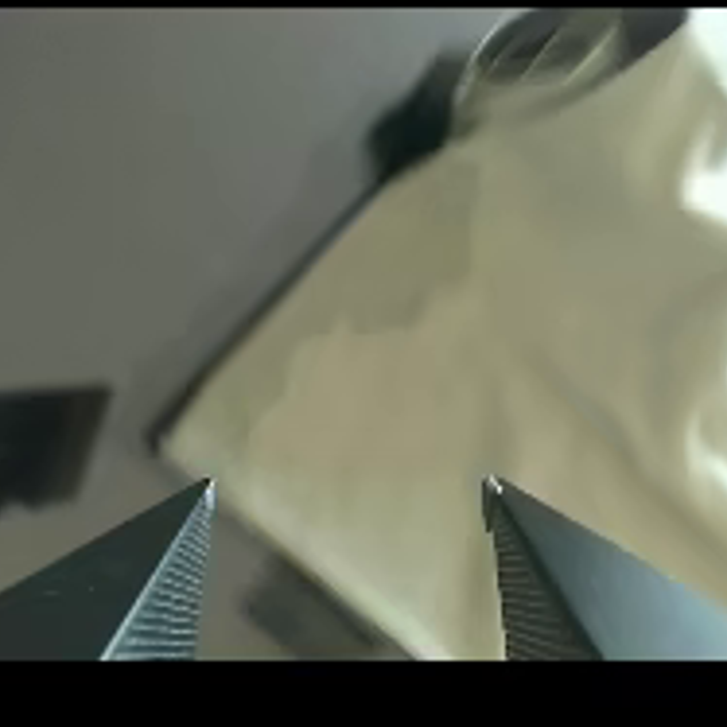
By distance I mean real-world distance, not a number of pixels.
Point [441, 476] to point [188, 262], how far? approx 11.5 centimetres
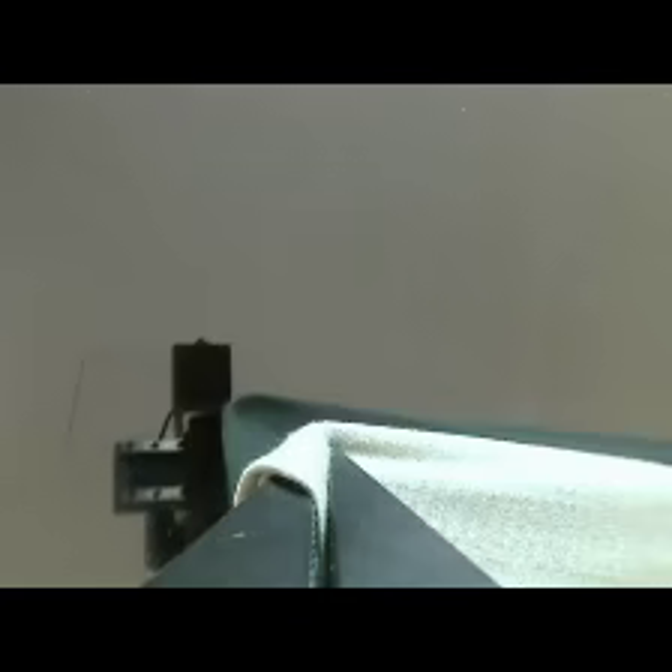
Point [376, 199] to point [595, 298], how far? approx 10.0 centimetres
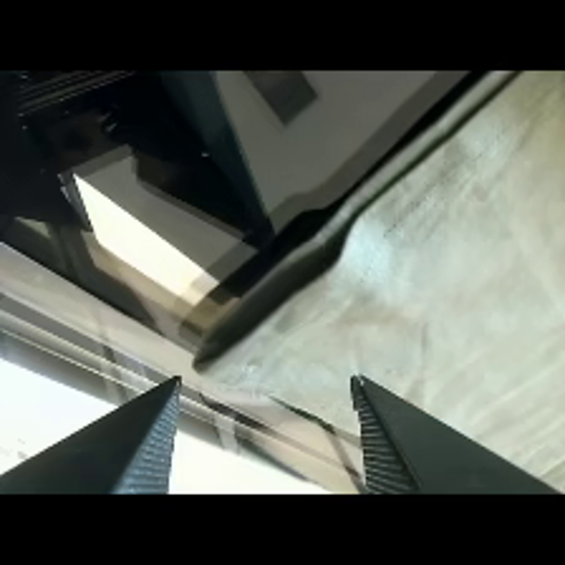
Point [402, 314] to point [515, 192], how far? approx 5.1 centimetres
